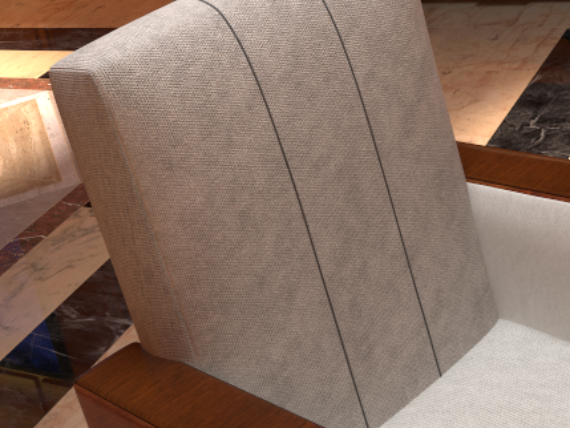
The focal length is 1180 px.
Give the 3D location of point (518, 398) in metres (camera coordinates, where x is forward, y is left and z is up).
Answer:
(1.58, -0.30, -0.24)

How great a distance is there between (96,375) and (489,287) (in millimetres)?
617

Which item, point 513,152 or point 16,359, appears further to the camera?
point 16,359

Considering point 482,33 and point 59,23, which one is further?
point 59,23

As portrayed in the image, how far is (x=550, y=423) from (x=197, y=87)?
0.62m

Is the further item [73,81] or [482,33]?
[482,33]

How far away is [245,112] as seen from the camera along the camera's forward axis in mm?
1407

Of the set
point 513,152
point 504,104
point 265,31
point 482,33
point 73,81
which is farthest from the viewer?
point 482,33

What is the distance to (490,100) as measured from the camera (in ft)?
10.8

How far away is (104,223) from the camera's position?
1.42 m

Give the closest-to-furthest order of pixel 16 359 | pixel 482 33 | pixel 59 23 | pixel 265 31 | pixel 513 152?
1. pixel 265 31
2. pixel 513 152
3. pixel 16 359
4. pixel 482 33
5. pixel 59 23

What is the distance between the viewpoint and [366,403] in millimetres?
1587

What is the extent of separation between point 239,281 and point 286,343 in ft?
0.37

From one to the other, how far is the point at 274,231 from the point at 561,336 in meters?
0.51

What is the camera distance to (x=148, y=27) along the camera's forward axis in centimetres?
137

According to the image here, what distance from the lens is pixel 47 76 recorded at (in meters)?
4.15

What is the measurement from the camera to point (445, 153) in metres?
1.66

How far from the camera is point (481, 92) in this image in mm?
3356

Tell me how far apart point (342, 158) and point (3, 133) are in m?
2.46

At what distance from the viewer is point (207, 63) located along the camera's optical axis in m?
1.38

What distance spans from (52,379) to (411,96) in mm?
1234

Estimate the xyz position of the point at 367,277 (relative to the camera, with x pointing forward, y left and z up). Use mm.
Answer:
(1561, -107, -81)

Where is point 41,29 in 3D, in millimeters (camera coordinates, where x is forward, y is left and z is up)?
(4647, 977, 737)
